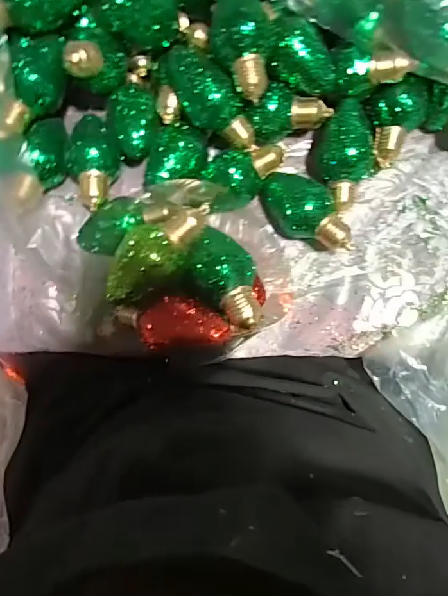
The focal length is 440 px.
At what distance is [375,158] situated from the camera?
0.414 m

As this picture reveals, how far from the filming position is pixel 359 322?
417 millimetres

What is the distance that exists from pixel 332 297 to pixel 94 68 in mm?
291

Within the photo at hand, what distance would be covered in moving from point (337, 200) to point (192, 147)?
14.3cm

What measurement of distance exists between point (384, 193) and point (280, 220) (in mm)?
114

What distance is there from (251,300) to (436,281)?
0.672 ft

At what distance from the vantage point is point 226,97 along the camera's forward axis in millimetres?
372

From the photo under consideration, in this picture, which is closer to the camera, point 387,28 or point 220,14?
point 220,14

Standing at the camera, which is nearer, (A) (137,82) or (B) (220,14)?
(B) (220,14)

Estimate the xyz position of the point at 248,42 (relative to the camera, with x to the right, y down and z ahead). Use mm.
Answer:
(19, -205, 350)

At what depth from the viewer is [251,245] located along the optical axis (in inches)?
16.96

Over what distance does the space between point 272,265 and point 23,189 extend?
9.64 inches

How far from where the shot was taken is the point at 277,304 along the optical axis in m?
0.422

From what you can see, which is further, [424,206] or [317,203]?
[424,206]

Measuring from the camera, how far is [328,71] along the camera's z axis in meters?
0.388

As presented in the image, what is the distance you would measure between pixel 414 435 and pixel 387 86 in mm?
314

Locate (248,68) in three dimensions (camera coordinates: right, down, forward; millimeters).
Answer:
(20, -185, 353)

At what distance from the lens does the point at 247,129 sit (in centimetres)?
39.5

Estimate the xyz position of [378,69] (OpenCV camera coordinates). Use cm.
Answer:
(13.4, -19.9, 38.1)

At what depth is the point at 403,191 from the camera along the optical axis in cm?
43.2

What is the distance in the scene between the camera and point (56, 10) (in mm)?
381
